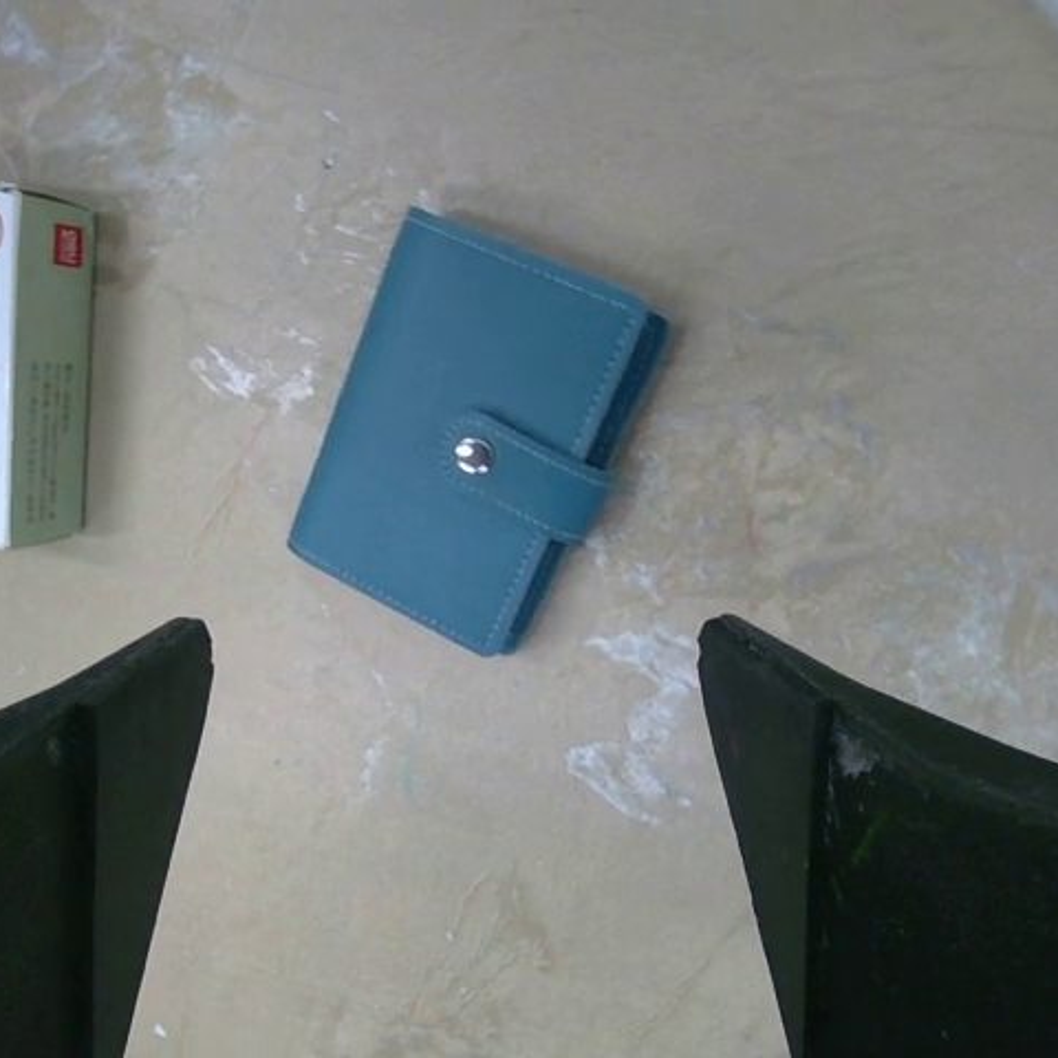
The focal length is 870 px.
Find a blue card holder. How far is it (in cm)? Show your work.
Position in the image: (501, 373)
Edge pixels: (403, 613), (545, 259)
Size in the image = √((545 - 403)² + (613 - 259)²) = 381 px
Physical size ≈ 10.3 cm
Depth = focal length · physical size / size in the image = 870 · 10.3 / 381 = 23.5 cm
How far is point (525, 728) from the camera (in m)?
0.26
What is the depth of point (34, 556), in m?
0.32
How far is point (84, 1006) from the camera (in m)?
0.10
